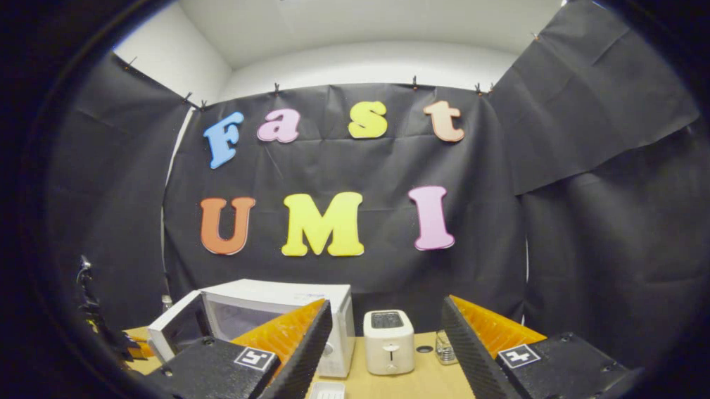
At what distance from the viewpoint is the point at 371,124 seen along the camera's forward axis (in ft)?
3.546

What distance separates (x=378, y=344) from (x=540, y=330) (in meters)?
0.749

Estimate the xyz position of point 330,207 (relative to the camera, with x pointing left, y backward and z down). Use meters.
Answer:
(0.108, -0.977, 0.041)

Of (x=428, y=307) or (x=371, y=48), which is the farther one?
(x=371, y=48)

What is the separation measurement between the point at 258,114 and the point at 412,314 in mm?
1371

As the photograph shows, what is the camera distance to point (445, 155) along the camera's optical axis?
99.4cm

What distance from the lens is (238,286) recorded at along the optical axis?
2.128ft

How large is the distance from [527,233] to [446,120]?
0.754 m

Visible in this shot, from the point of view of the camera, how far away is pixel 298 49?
1.571m

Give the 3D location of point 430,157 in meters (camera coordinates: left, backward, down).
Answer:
(-0.347, -0.998, -0.228)

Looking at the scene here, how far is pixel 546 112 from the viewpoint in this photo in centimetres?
61.7

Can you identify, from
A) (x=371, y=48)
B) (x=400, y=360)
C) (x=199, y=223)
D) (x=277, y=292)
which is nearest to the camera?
(x=400, y=360)

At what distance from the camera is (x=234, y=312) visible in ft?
1.903

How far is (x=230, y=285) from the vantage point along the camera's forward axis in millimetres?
644

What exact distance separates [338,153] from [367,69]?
85.5 centimetres

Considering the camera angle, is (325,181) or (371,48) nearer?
(325,181)

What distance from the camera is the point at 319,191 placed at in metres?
1.005
